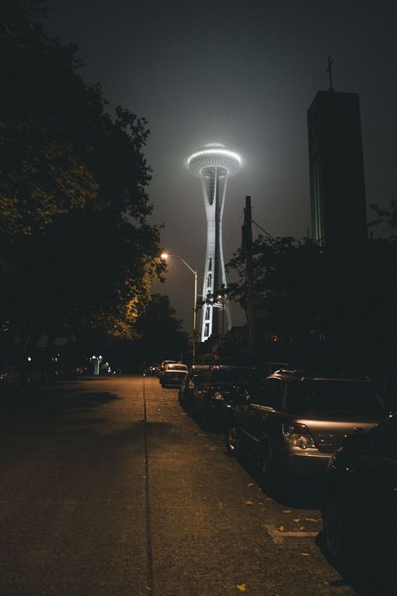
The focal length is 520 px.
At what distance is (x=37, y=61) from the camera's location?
14305 millimetres

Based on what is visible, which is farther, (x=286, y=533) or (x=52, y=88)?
(x=52, y=88)

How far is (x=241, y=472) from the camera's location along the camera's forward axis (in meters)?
8.34

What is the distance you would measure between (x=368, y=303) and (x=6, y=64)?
37.6ft

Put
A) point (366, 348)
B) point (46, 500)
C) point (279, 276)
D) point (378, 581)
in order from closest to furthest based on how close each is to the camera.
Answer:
point (378, 581) → point (46, 500) → point (366, 348) → point (279, 276)

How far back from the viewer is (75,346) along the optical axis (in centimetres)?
7044

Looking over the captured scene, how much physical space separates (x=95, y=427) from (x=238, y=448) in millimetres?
5426

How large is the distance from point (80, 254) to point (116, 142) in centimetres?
530

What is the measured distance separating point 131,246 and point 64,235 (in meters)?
4.25

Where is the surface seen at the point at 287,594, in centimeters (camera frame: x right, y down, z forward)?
(66, 221, 388)

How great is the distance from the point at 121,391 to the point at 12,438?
17.8m

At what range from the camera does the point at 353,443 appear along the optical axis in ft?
14.4

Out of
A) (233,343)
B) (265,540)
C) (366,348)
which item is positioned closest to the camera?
(265,540)

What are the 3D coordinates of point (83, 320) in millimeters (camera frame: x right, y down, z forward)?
(-7699, 1512, 34781)

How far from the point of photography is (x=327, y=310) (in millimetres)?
15359

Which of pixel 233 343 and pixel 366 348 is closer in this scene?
pixel 366 348

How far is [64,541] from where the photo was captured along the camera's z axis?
4.94 metres

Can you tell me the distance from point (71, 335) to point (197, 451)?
35875 millimetres

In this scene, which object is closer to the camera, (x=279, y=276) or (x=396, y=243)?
(x=396, y=243)

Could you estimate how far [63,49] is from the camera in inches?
664

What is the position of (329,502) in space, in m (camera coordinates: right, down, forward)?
(1.19, 1.86, 4.73)

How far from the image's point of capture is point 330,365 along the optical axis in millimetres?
15484

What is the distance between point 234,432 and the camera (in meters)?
9.52
